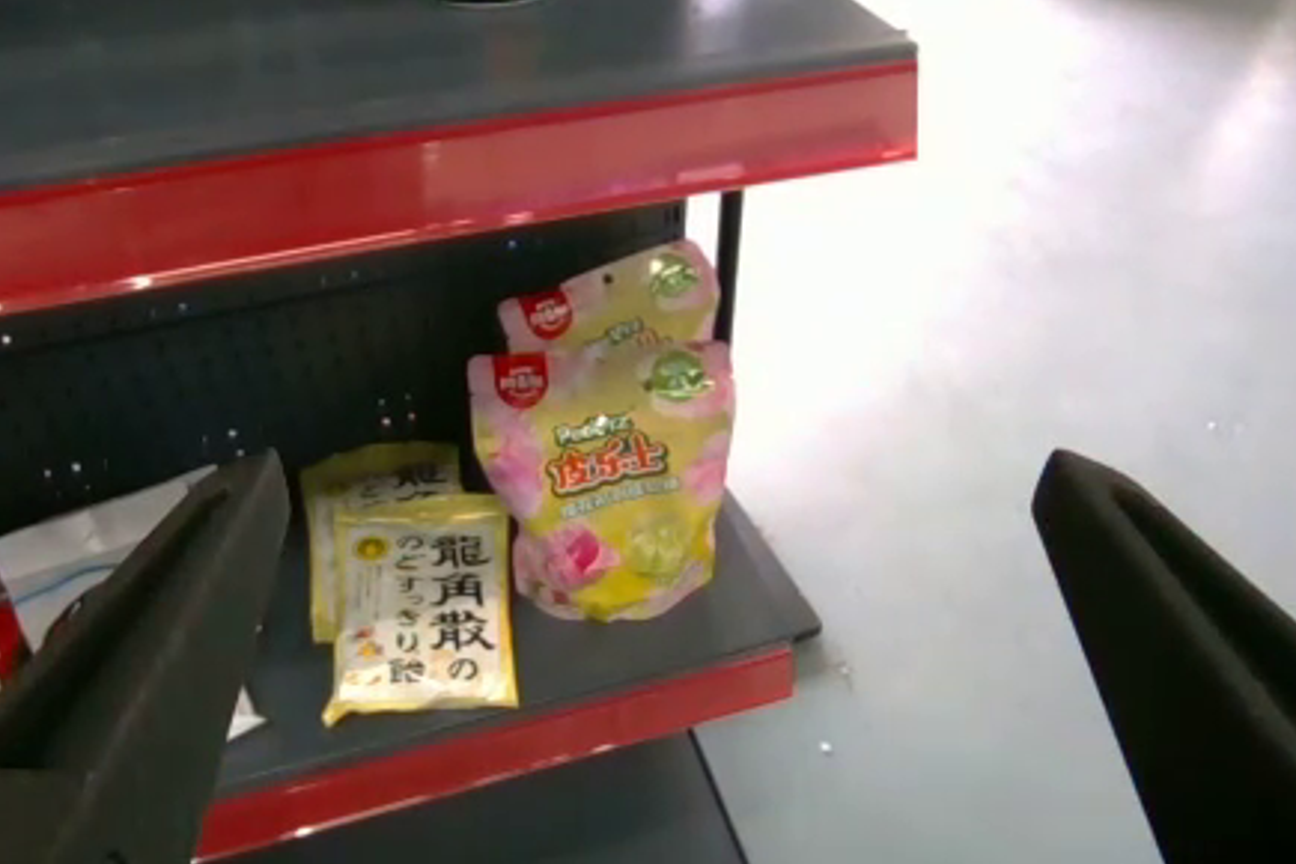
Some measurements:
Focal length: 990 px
Q1. Find the depth of the yellow packet at (421, 650). Report lengths in inches.
A1. I'd estimate 27.3 inches.

Q2. For the yellow packet at (421, 650), is its width over 10 inches? Write 1 for yes and 0 for no.
A2. 0

